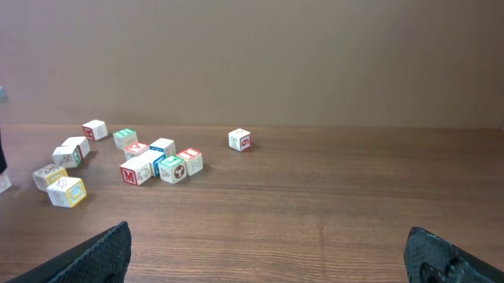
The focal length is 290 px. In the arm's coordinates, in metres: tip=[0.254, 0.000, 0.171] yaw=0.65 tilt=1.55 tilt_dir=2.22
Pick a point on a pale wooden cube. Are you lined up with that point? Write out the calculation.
Pale wooden cube: at (66, 191)
Spot straight below the gripper: below the image
Error right in the image ≈ -0.267 m
Error up in the image ≈ 0.232 m
Image right, in the arm's axes = (cos(yaw), sin(yaw)) = (cos(0.65), sin(0.65)) = (0.796, 0.605)
Image up, in the arm's axes = (-sin(yaw), cos(yaw)) = (-0.605, 0.796)
Move = error right × image right + error up × image up = -0.267 × (0.796, 0.605) + 0.232 × (-0.605, 0.796) = (-0.353, 0.023) m
New position = tip + move = (0.254, 0.000) + (-0.353, 0.023) = (-0.099, 0.023) m
Distance to move = √((-0.353)² + 0.023²) = 0.354 m
Lined up (within 0.02 m)? 0.354 ≥ 0.02, so no
